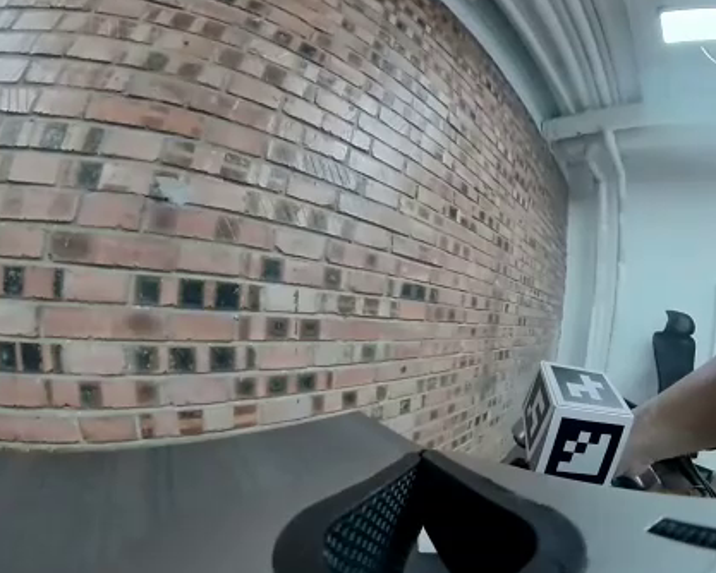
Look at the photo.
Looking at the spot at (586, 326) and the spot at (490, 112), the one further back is the spot at (586, 326).
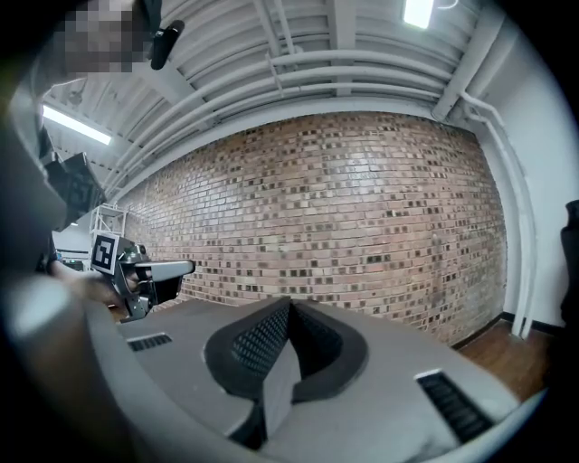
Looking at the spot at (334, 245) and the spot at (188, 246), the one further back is the spot at (188, 246).
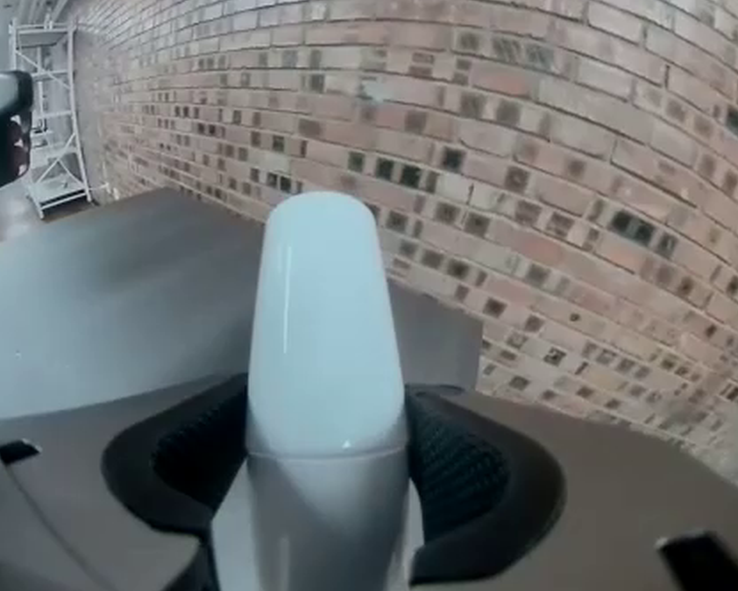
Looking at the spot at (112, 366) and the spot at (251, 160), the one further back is the spot at (251, 160).
